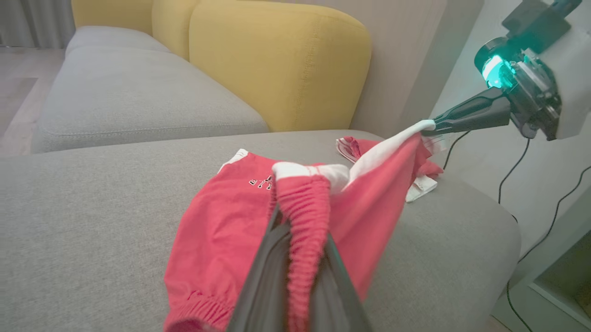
- what is distance of the gathered elastic waistband @ (302, 207) to the camera
Report lengths in centimetres. Roughly is fine.
- 8 cm
- Determine the distance from the spot at pixel (344, 77) to the gathered elastic waistband @ (302, 207). Report lengths in centimetres. Roughly is fine.
- 74 cm
- If I drew a straight line from the spot at pixel (117, 288) to the spot at pixel (316, 133), how long would it be (centimetres)? Roughly is fine.
- 51 cm
- Length of the straight line joining the spot at pixel (403, 233) and the spot at pixel (463, 302) (centimetres)? Roughly is fine.
- 11 cm
- Please determine how far apart the spot at pixel (291, 278) and the spot at pixel (444, 194) are. Report lengths in centimetres. Roughly is fine.
- 49 cm
- Work out how far the spot at pixel (444, 194) is from the camera's viewpoint. Report lengths in centimetres. Roughly is fine.
- 45 cm
- Estimate the distance between the camera and the spot at pixel (291, 278). Report lengths in centimetres. Roughly is fine.
- 7 cm
